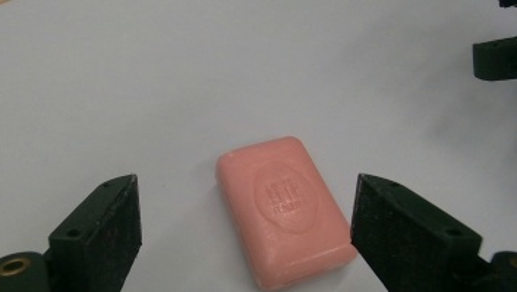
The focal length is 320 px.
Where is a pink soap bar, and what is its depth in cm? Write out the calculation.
Location: (292, 225)
Endpoints: (260, 145), (311, 276)
Span in the image = √((311 − 260)² + (276 − 145)²) = 141 px
True span ≈ 7.4 cm
Distance from the camera = focal length × true span ÷ span in the image = 320 × 7.4 ÷ 141 = 16.8 cm
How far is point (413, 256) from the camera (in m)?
0.07
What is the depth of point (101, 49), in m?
0.27
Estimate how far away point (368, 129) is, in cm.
22.3
